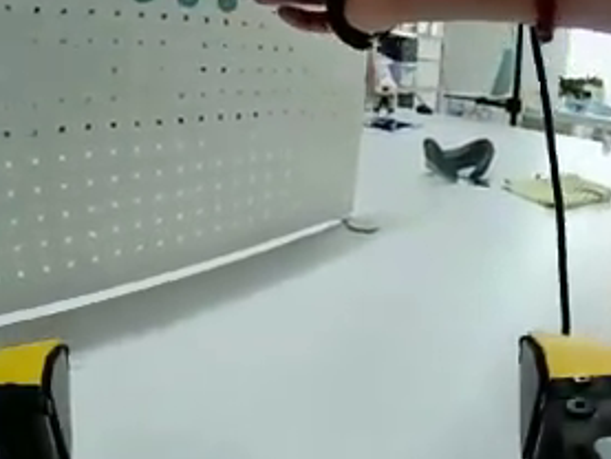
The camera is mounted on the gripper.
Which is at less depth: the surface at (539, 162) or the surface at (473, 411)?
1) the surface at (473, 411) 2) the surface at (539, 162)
1

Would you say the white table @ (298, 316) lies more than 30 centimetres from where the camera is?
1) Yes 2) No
1

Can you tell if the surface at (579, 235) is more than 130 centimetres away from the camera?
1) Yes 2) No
2

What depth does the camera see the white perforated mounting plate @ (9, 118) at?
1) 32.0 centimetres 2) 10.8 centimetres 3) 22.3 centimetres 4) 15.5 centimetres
1

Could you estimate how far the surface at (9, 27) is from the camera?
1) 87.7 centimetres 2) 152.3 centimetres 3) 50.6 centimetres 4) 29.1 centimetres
4

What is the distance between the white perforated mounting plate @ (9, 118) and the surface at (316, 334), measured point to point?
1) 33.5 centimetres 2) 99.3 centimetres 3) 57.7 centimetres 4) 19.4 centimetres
1

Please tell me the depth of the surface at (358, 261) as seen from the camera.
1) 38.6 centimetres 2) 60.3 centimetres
2

